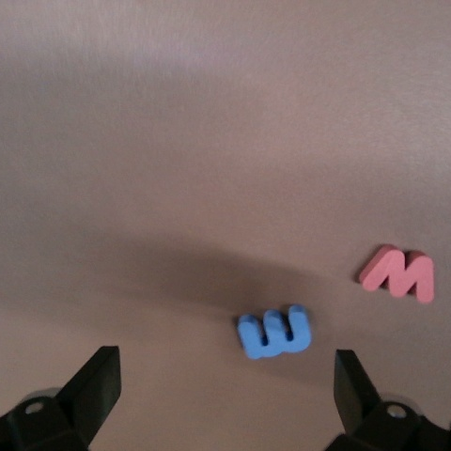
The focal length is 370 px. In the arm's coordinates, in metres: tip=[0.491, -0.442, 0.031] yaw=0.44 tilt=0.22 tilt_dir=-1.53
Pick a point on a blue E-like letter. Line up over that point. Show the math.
Blue E-like letter: at (274, 333)
Spot straight below the gripper: (236, 328)
Offset right in the picture ~ 0.020 m
Offset up in the picture ~ -0.002 m
Picture right, in the arm's axes = (cos(yaw), sin(yaw)) = (cos(0.44), sin(0.44)) = (0.905, 0.426)
Picture up, in the arm's axes = (-sin(yaw), cos(yaw)) = (-0.426, 0.905)
Move = offset right * picture right + offset up * picture up = 0.020 * (0.905, 0.426) + (-0.002) * (-0.426, 0.905) = (0.019, 0.007) m
Target = tip + move = (0.491, -0.442) + (0.019, 0.007) = (0.510, -0.435) m
Distance to move = sqrt(0.019**2 + 0.007**2) = 0.02025 m
Lined up to begin with (within 0.02 m)? 0.02025 >= 0.02, so no
